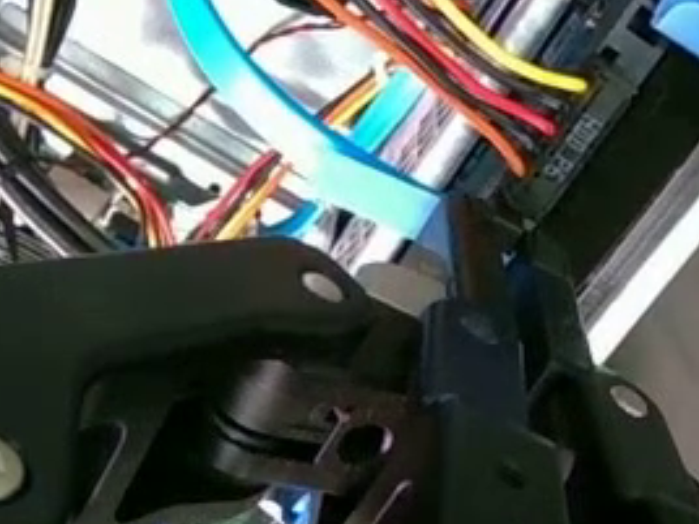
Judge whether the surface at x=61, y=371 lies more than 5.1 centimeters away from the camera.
yes
